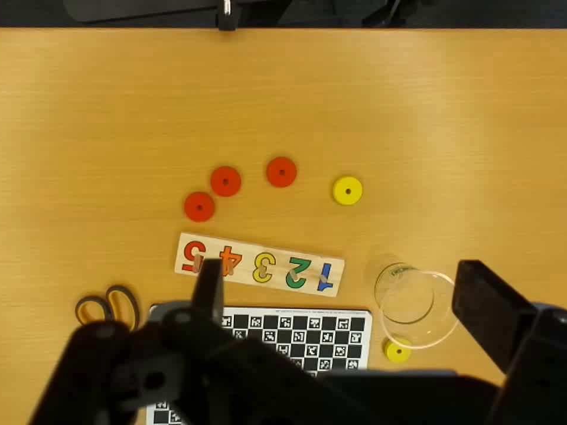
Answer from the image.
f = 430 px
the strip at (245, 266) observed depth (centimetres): 55.1
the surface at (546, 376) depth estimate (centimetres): 8.9
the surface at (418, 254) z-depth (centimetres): 59.6
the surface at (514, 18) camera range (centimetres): 131.5
